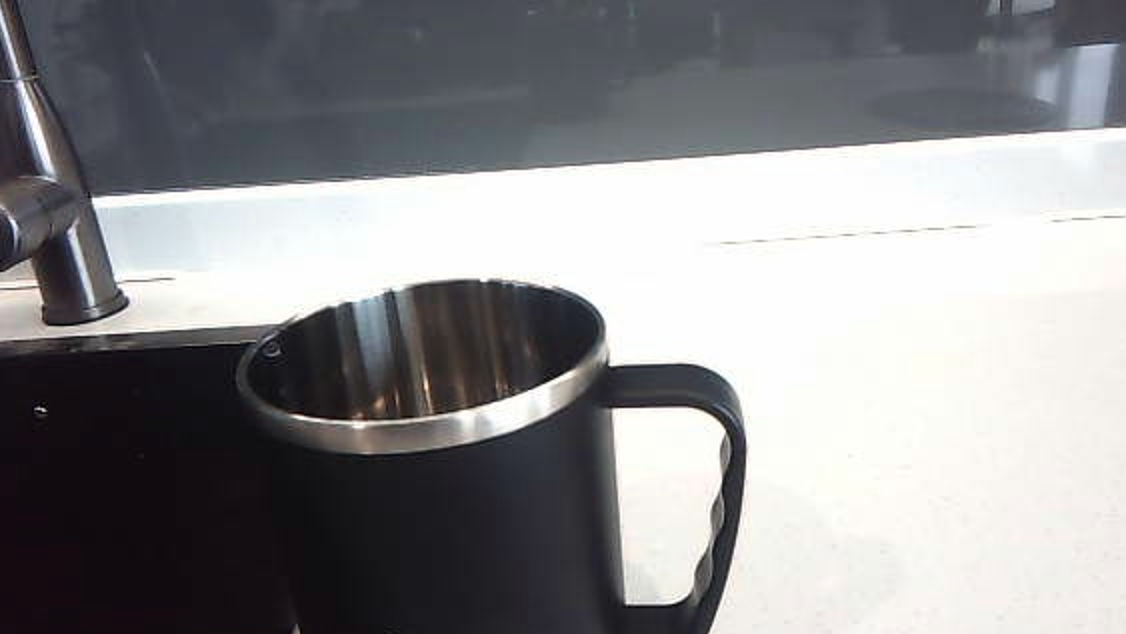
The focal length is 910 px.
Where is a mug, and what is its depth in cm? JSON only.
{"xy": [425, 375], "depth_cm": 25.3}
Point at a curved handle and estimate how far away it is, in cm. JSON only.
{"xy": [669, 631], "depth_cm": 24.2}
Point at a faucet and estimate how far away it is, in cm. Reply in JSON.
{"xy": [35, 217], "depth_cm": 50.0}
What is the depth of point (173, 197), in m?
0.605
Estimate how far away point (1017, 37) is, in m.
0.580
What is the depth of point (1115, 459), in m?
0.351
